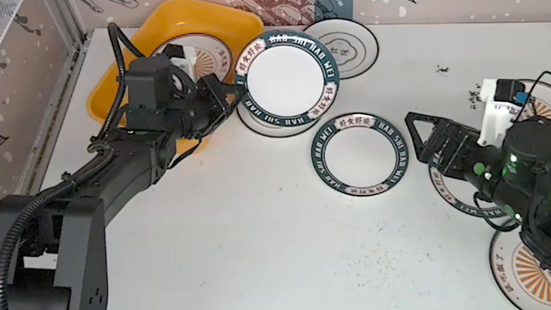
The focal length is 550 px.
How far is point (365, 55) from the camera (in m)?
1.171
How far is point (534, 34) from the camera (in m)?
1.212
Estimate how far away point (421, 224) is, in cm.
94.1
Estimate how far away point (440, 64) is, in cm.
116.4
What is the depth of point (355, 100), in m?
1.110
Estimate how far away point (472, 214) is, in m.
0.933
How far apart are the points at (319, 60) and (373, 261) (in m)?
0.348
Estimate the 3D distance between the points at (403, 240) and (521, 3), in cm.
62.1
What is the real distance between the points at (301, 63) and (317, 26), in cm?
28.5
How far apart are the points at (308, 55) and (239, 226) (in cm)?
31.6
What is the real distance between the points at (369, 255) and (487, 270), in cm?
18.8
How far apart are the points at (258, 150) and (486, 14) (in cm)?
60.8
